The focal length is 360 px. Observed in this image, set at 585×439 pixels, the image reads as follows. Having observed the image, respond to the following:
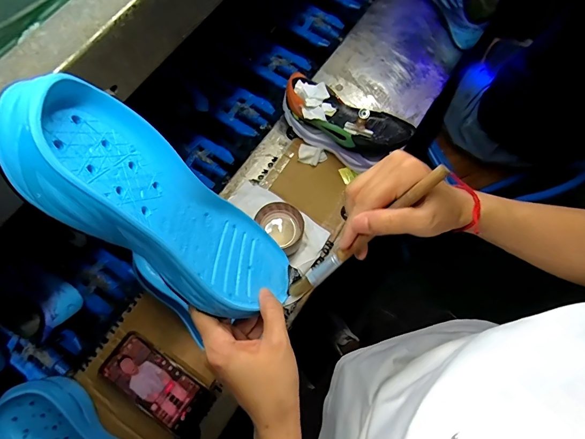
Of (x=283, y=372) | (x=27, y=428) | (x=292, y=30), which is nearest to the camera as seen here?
(x=283, y=372)

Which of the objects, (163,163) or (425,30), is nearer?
(163,163)

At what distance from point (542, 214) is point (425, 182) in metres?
0.139

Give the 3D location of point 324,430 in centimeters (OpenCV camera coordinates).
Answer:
(3.8, 24.9, 42.0)

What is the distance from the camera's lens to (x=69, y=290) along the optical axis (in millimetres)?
586

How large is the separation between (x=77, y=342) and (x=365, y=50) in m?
0.789

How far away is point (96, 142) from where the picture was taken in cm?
22.6

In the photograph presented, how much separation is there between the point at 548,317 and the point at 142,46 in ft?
1.269

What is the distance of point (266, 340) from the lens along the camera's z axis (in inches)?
11.38

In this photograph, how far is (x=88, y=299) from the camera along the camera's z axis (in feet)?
1.992

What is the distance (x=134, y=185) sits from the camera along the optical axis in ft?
0.792

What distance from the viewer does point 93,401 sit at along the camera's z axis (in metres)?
0.528

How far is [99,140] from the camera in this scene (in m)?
0.229

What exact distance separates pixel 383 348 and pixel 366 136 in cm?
36.7

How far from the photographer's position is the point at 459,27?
773 mm

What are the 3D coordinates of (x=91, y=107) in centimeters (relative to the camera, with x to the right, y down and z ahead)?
(-12.8, -7.1, 22.8)

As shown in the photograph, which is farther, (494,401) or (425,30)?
(425,30)

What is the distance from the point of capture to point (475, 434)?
0.208 meters

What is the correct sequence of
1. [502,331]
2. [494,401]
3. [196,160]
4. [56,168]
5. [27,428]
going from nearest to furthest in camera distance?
1. [56,168]
2. [494,401]
3. [502,331]
4. [27,428]
5. [196,160]

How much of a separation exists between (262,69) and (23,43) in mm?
552

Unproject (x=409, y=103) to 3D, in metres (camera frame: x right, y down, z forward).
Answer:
(0.244, -0.243, 0.747)

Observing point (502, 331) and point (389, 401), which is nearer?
point (502, 331)

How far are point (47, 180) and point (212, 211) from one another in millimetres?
133
